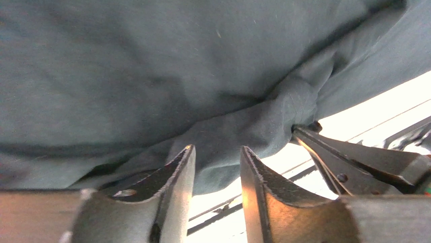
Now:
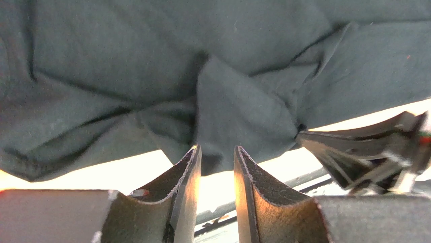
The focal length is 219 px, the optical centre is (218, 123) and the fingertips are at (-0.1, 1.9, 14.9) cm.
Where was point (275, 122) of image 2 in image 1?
[272, 128]
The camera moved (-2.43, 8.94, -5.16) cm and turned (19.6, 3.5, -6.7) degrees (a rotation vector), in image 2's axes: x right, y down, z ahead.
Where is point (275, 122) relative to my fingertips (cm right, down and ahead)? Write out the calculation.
In image 1: (272, 128)
Lens distortion: small
Without the rotation = (272, 128) rotated by (-19.6, -3.5, 6.7) degrees = (256, 212)
Parallax in y = 212 - 122 = 90 px
Pixels from centre = 212 - 123 = 89 px
Depth = (focal length * move down - pixels from centre * move ahead) / parallax = (219 * 8.94 - 89 * (-5.16)) / 90 = (1957.86 - (-459.24)) / 90 = 2417.1 / 90 = 26.9 cm
Right of the camera = (x - centre x) * depth / focal length = (275 - 218) * 26.9 / 219 = 7.0 cm
Down from the camera = (y - centre y) * depth / focal length = (122 - 123) * 26.9 / 219 = -0.1 cm
Offset = (right, down, depth) - fingertips = (7.0, -0.1, 26.9) - (-0.1, 1.9, 14.9) = (7.1, -2.0, 12.0) cm
Is that point where the fingertips would close? no
